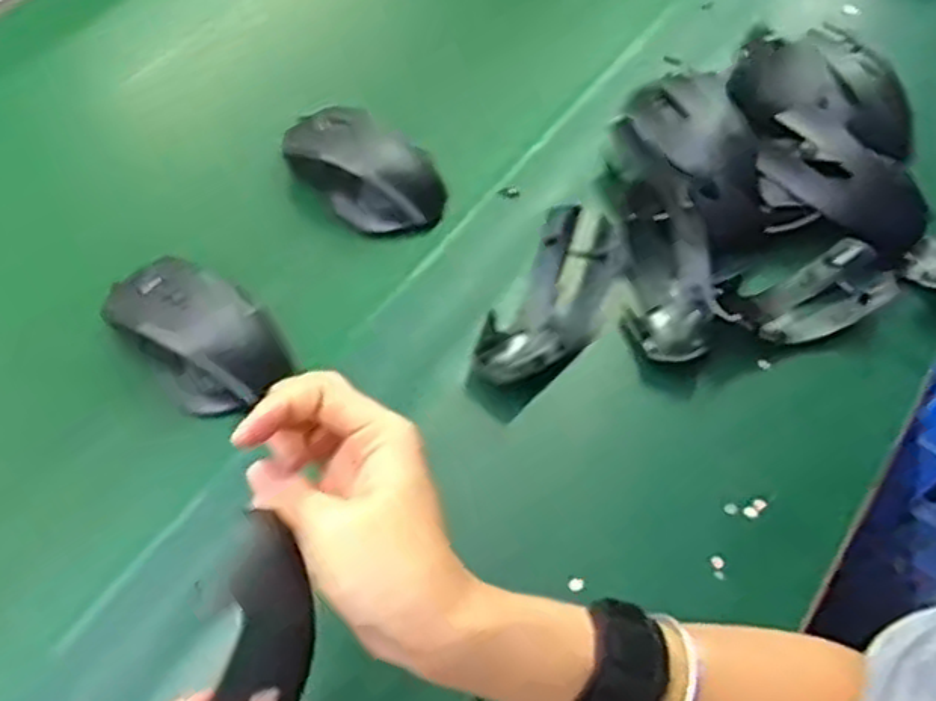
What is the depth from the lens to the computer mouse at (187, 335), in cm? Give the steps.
Edge pixels: (137, 269), (257, 402)
Physical size across the view ≈ 10.6 cm
Apparent size = √((257 − 137)² + (402 − 269)²) = 179 px
Focal length ≈ 960 px
Distance = focal length × physical size ÷ apparent size = 960 × 10.6 ÷ 179 = 56.8 cm
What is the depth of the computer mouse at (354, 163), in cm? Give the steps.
Edge pixels: (296, 121), (437, 222)
Physical size across the view ≈ 11.7 cm
Apparent size = √((437 − 296)² + (222 − 121)²) = 173 px
Distance = focal length × physical size ÷ apparent size = 960 × 11.7 ÷ 173 = 64.9 cm
